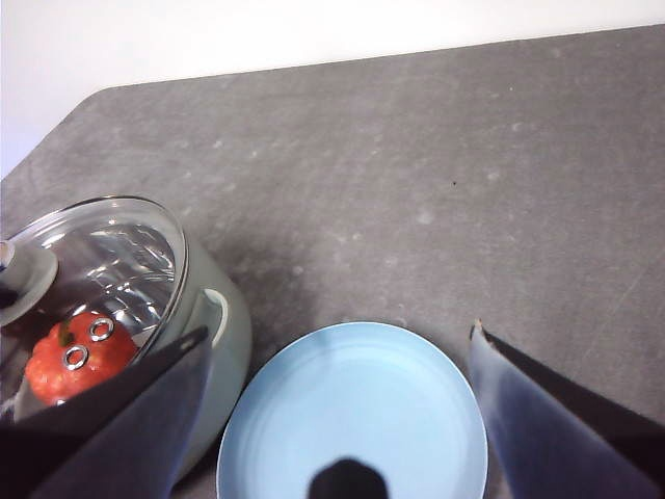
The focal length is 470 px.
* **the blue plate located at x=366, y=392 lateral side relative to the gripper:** right
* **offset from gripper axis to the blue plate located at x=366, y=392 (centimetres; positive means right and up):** (2.1, -17.6)
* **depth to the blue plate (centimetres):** 38.3
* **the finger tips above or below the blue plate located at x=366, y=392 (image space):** above
